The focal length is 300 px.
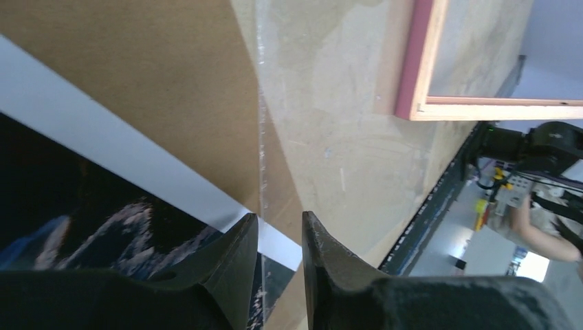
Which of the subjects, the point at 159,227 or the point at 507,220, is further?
the point at 507,220

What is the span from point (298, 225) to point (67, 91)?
15.2 centimetres

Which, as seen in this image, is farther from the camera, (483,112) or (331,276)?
(483,112)

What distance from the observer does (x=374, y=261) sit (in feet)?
1.180

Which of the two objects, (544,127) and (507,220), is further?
(507,220)

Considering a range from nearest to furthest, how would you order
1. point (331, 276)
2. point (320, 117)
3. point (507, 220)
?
point (331, 276)
point (320, 117)
point (507, 220)

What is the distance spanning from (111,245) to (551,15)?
0.871 meters

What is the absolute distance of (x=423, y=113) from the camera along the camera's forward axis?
0.909ft

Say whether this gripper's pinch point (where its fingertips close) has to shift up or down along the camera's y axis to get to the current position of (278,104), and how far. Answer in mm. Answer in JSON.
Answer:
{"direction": "up", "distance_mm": 58}

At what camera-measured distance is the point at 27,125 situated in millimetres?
83

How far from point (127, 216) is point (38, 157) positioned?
0.035 m

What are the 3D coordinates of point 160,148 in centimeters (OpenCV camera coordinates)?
(-5.3, -0.8, 11.4)

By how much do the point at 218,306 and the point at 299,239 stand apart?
150mm

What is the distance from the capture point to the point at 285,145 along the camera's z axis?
0.564ft

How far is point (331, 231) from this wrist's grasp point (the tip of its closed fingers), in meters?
0.111

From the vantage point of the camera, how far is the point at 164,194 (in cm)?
12.1

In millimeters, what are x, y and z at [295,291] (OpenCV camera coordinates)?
(-1, 97, 232)

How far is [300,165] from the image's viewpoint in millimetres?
189

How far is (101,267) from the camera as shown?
11.0 cm

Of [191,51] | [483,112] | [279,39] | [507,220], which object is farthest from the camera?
[507,220]

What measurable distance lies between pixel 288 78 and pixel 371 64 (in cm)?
8.9

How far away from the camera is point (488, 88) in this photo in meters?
0.547

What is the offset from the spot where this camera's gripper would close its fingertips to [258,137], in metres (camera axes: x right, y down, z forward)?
(-0.011, -0.040, 0.005)

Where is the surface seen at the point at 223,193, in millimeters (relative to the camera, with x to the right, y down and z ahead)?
(-36, 13, 145)

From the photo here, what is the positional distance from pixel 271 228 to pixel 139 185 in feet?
0.290

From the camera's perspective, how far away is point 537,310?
31mm

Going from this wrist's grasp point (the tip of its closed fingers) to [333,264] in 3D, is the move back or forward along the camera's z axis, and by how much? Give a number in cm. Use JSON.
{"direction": "back", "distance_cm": 6.7}
